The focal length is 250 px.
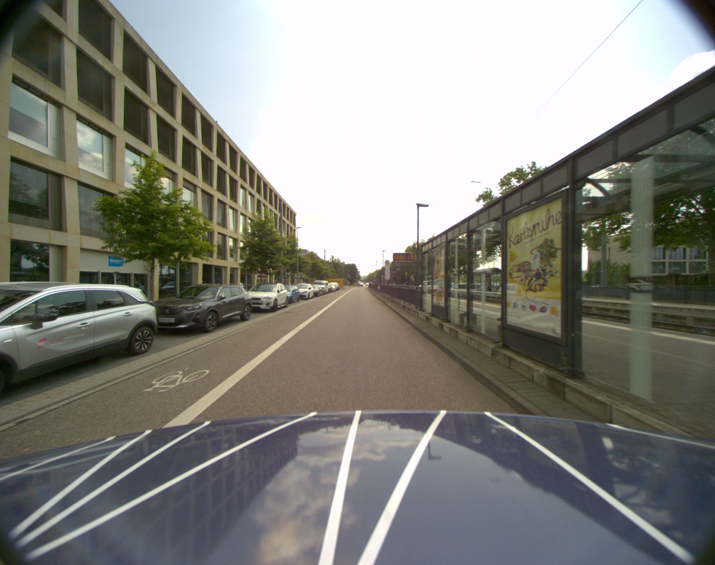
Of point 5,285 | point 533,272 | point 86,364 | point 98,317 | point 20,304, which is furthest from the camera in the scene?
point 5,285

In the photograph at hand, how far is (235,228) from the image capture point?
31929 millimetres

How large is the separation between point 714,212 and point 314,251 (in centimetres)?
4793

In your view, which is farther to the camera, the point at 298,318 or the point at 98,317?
the point at 298,318

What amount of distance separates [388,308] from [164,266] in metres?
12.4

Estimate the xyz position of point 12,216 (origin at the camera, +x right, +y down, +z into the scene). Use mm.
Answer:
(-15751, -3109, 11416)

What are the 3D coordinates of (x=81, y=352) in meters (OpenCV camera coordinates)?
(-4.84, 1.16, 4.39)

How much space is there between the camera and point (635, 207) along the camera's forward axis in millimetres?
2193

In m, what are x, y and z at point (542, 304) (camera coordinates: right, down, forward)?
(2.41, 0.25, 3.29)

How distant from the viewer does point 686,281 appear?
27.4 m

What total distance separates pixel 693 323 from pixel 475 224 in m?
11.9

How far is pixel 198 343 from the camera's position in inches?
292

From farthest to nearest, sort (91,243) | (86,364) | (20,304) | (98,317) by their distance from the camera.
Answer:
(91,243)
(98,317)
(86,364)
(20,304)

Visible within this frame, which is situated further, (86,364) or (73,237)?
(73,237)

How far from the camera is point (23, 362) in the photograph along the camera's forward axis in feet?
11.8

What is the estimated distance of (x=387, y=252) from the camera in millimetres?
27104

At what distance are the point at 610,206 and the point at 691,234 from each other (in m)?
29.5

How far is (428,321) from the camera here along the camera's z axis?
8.21m

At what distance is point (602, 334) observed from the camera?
5.88m

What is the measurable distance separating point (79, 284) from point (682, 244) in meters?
45.4

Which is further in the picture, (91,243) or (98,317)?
(91,243)

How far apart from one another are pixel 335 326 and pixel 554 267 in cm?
762

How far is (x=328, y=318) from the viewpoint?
1213 cm
